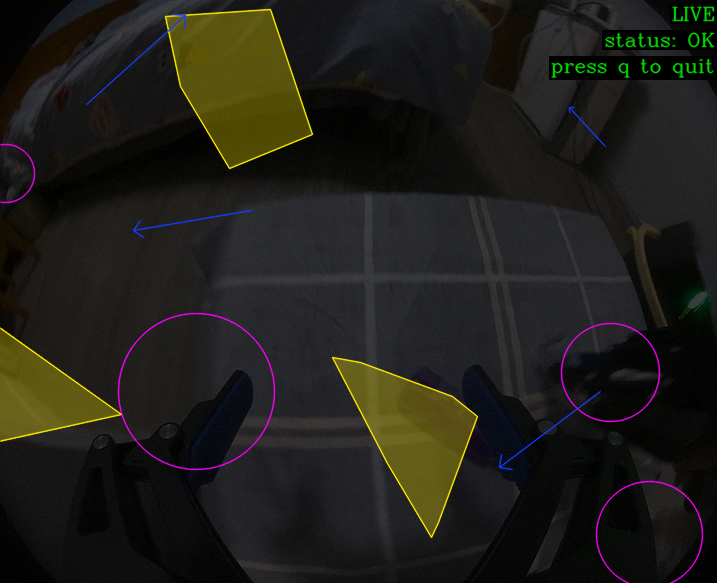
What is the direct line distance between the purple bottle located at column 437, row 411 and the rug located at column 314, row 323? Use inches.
4.6 in
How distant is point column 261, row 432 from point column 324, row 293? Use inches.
4.9 in
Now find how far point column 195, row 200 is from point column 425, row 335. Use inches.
25.4 in
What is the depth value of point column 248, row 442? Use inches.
6.8 in
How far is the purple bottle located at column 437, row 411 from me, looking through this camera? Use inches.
7.0 in
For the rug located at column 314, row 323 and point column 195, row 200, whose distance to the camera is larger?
point column 195, row 200
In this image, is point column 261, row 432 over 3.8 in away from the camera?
yes
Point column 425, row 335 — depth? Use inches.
8.6 in
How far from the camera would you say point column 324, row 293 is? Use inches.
9.0 in
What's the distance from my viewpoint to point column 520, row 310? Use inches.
9.0 in
